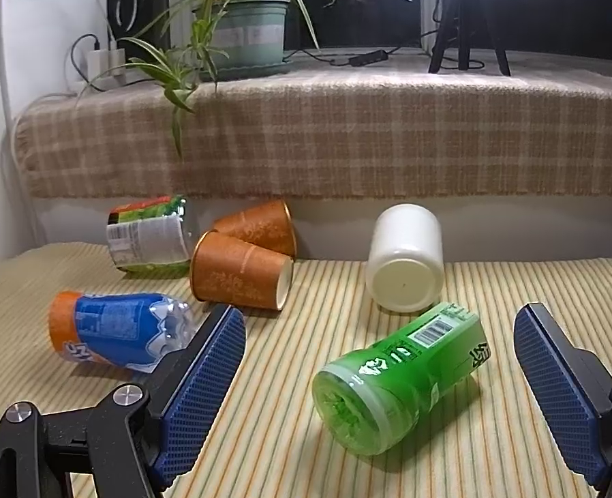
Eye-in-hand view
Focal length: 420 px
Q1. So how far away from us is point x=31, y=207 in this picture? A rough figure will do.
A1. I'd say 59 centimeters.

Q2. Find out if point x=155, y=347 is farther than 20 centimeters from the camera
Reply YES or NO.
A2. YES.

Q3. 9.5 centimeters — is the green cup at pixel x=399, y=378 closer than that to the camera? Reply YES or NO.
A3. NO.

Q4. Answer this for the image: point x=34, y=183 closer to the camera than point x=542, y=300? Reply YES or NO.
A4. NO.

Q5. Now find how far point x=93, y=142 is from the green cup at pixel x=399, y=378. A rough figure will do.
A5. Straight line: 49 centimeters.

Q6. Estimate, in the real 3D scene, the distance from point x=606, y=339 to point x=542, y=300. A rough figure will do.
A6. 8 centimeters or so.

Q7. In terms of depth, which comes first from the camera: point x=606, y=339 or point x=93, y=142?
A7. Point x=606, y=339 is nearer.

